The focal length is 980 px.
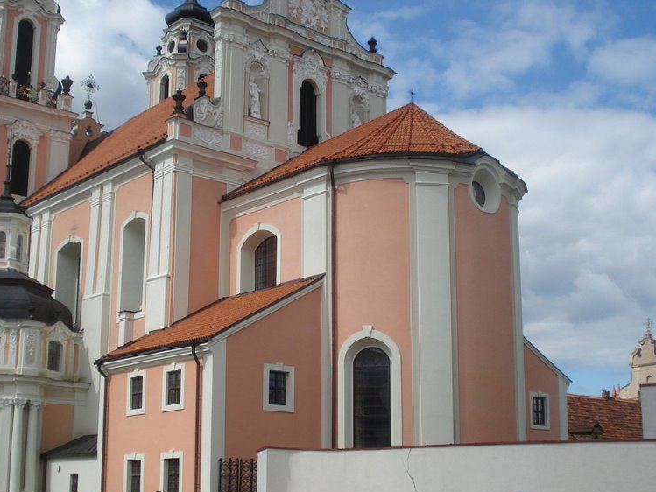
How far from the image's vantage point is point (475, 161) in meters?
27.8

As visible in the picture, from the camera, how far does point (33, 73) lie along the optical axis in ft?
157

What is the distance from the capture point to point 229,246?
32.2 meters

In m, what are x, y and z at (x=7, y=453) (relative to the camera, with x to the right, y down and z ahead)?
(-10.71, 6.92, 32.35)

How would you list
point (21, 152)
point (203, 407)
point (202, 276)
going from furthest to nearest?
point (21, 152) → point (202, 276) → point (203, 407)

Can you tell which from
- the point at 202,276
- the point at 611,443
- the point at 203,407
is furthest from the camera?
the point at 202,276

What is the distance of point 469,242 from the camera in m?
27.5

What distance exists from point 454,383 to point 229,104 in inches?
515

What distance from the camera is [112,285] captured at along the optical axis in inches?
1367

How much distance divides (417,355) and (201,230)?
9.30m

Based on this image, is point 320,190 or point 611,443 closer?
point 611,443

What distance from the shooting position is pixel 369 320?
26725 mm

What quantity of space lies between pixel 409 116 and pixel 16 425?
1643 centimetres

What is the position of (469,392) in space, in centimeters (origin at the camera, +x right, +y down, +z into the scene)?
(376, 389, 2608)

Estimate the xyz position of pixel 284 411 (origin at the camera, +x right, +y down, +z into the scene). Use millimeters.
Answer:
(-1167, 4430, 26089)

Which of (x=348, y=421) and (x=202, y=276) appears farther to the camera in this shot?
(x=202, y=276)

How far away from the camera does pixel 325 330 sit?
27288 mm

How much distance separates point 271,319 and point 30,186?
903 inches

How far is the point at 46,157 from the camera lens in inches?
1817

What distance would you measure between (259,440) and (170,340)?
169 inches

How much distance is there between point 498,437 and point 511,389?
1.42m

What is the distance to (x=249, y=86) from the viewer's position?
34209 millimetres

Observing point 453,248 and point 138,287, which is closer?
point 453,248
